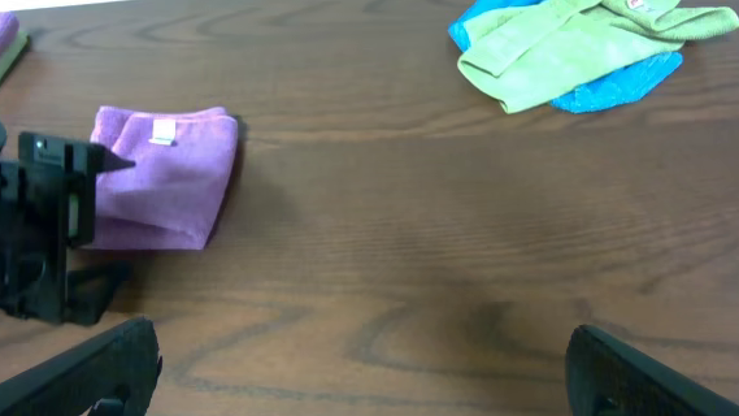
**Question:** what depth is the point at (644, 169) at
(in centimetres)
**Answer:** roughly 39.1 cm

**Question:** Looking at this photo, would you say the point at (529, 291) is nearer to the camera than the point at (381, 59)?
**Answer:** yes

**Question:** Farther one, the point at (369, 102) or the point at (540, 213)?
**Answer:** the point at (369, 102)

